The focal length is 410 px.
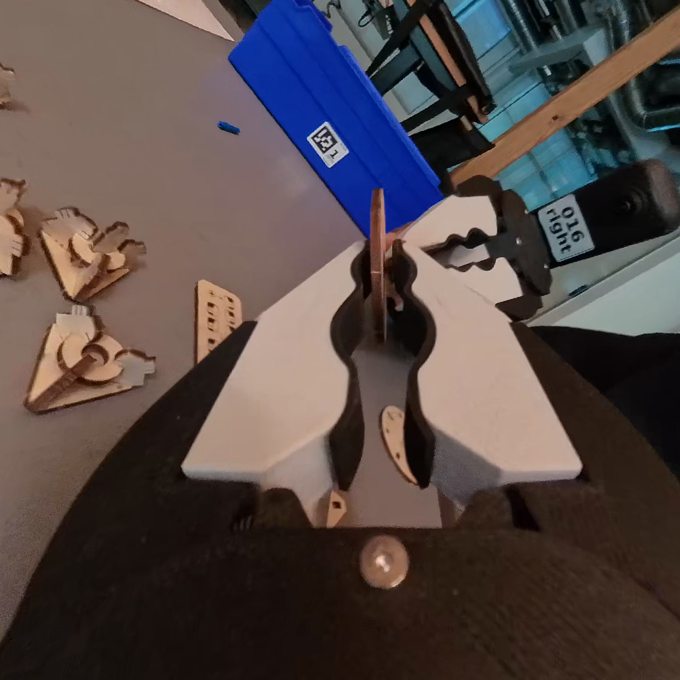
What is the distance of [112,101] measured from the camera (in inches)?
8.70

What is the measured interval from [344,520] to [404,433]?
96 mm

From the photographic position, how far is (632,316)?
9.090 feet

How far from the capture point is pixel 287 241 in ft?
0.993

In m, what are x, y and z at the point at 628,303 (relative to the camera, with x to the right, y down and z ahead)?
(2.107, -0.272, 2.735)

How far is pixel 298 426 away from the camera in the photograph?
7.5 centimetres

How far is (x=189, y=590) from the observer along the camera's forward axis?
0.179 feet

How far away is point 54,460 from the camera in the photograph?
0.406 feet

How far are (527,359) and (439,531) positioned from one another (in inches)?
1.67

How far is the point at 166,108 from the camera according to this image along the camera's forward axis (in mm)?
259

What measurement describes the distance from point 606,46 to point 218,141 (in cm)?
453.6

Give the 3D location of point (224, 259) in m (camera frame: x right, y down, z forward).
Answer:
(-0.062, -0.046, 0.230)

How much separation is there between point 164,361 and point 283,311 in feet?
0.280

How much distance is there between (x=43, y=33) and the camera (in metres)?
0.203

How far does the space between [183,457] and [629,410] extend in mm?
353

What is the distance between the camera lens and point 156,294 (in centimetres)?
18.0

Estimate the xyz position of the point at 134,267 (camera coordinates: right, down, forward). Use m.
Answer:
(-0.083, -0.032, 0.177)

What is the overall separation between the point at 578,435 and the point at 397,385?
0.852 ft
